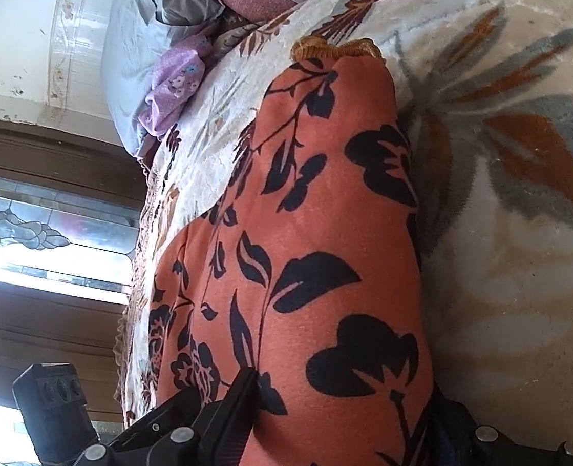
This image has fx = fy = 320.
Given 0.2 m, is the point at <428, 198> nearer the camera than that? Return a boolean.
true
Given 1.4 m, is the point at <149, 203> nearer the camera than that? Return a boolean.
true
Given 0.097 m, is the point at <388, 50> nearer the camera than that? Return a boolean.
false
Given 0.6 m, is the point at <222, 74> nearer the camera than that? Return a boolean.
true
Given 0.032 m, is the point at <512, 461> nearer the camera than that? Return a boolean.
false
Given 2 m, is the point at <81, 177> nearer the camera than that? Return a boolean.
true
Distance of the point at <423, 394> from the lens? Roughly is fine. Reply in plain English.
Its depth is about 0.07 m.
